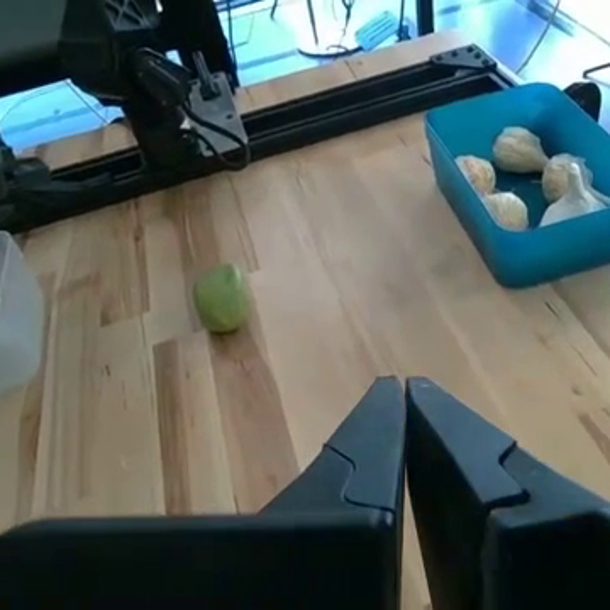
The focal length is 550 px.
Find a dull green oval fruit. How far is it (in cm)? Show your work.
Pixel: (222, 302)
Opposite edges: (214, 268), (228, 331)
Apparent span = √((228 − 214)² + (331 − 268)²) = 65 px
Physical span ≈ 5.0 cm
Distance = focal length × physical span / apparent span = 550 × 5.0 / 65 = 42.3 cm
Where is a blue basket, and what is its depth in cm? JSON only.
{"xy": [546, 253], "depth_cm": 39.7}
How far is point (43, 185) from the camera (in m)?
0.555
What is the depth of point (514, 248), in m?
0.388
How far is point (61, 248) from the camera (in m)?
0.545
